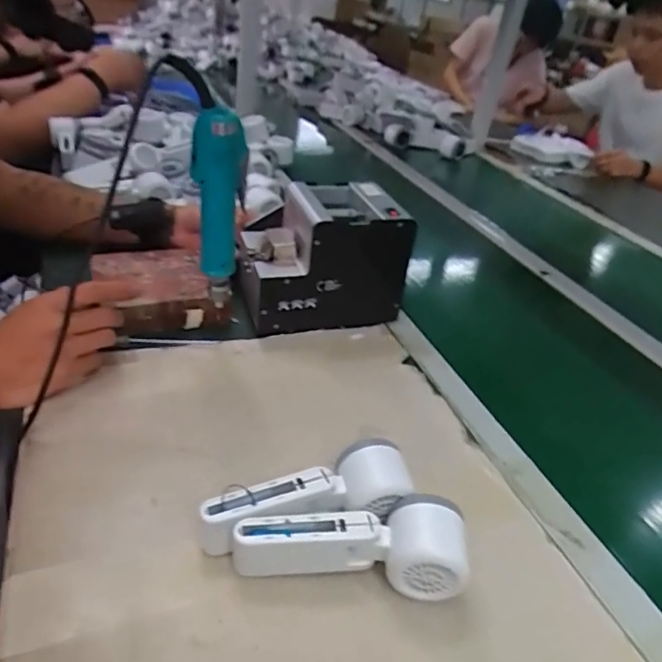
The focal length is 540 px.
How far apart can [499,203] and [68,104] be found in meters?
1.065

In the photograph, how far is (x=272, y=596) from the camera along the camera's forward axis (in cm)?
37.9

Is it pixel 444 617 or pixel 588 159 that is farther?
pixel 588 159

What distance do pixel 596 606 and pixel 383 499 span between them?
17.6 cm

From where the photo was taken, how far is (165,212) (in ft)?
2.344

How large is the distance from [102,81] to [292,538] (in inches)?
38.51

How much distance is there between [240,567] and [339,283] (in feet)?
1.069

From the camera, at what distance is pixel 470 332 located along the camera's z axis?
150.7 cm

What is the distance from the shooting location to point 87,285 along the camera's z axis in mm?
480

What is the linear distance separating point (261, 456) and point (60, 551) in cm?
17.0

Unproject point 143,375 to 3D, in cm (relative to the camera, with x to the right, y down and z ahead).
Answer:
(-18.9, 4.4, 54.3)

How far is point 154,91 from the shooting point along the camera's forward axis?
115.5cm

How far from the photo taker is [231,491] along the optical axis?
0.397 meters

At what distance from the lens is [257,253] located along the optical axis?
61.4 centimetres

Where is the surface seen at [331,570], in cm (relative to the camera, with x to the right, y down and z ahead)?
(0.0, 17.4, 39.4)

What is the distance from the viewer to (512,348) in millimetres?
1336

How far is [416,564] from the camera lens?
0.369 metres

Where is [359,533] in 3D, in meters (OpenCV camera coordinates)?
(0.020, 0.143, 0.383)

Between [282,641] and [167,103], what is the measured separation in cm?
118.9

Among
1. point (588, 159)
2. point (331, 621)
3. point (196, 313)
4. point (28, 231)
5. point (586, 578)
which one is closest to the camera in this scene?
point (331, 621)

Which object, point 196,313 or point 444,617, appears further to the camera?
point 196,313

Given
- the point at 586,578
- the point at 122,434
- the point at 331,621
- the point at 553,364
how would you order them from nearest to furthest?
1. the point at 331,621
2. the point at 586,578
3. the point at 122,434
4. the point at 553,364

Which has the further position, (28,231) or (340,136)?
(340,136)
